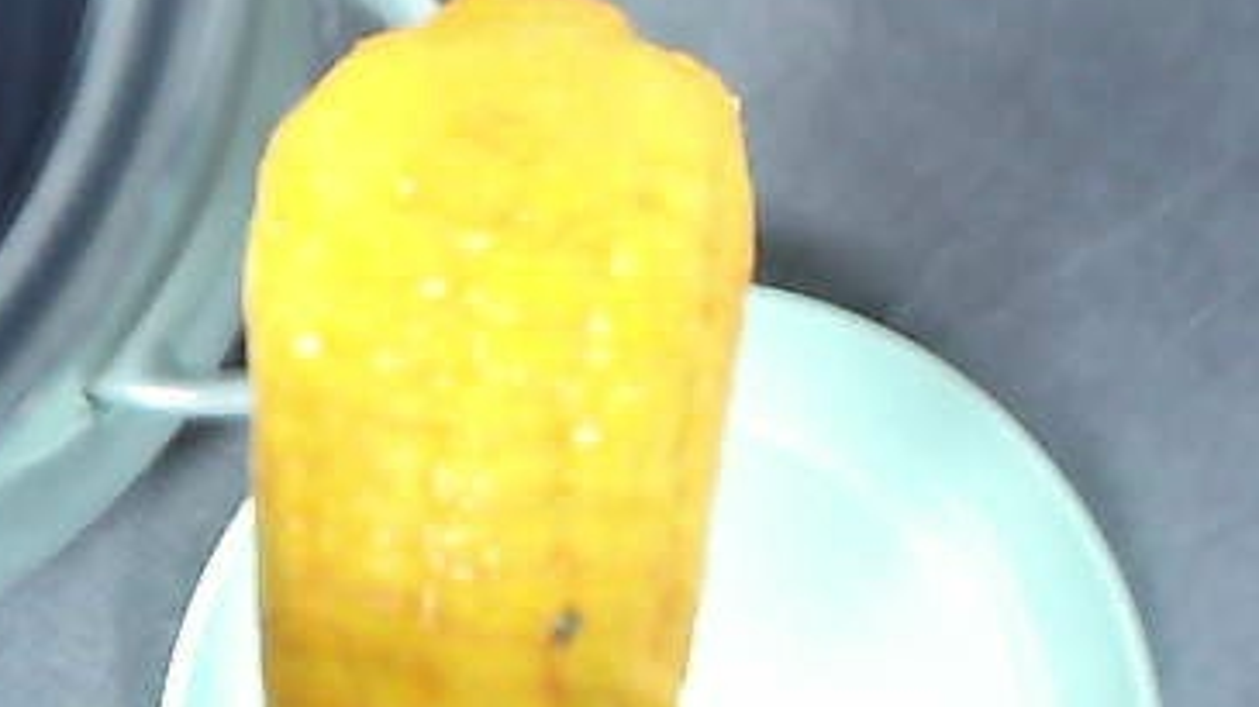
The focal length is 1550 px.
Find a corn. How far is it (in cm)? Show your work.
Location: (501, 225)
Edges: (263, 641), (688, 641)
Apparent size = 688 - 263 = 425 px
Real size: about 2.9 cm
Depth = focal length * real size / apparent size = 1550 * 2.9 / 425 = 10.6 cm
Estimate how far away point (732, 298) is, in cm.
10.5
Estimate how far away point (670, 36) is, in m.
0.332
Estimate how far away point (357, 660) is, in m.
0.101
